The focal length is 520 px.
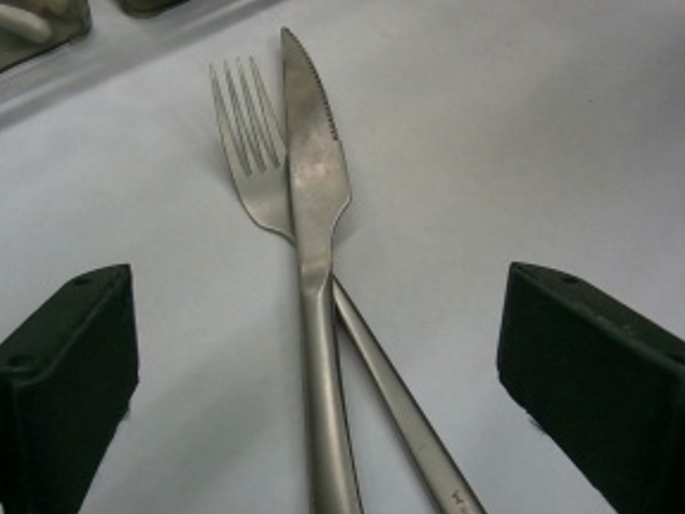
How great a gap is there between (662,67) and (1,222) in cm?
32.0

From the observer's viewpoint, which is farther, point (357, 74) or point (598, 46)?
point (598, 46)

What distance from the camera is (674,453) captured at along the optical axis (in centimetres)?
7.2

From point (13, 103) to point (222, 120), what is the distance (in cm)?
7.7

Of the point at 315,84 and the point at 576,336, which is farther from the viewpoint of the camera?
the point at 315,84

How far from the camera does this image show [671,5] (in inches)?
12.82

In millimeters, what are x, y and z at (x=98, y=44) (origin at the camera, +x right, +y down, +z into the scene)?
(-100, -88, 201)

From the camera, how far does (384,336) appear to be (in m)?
0.171

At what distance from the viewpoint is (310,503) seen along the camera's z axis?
14.0cm

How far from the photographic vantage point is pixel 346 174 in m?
0.192

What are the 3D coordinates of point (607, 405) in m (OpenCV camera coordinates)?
(0.038, 0.022, 0.080)

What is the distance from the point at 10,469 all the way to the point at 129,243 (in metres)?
0.109

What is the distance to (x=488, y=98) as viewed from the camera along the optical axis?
0.244 m

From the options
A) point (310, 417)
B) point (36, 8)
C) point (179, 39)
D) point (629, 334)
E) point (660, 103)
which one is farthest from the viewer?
point (660, 103)

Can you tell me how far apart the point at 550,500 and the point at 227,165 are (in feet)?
0.495

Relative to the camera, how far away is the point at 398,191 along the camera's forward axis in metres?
0.203

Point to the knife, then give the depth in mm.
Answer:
(315,246), 175 mm

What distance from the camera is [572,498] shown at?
0.162 metres
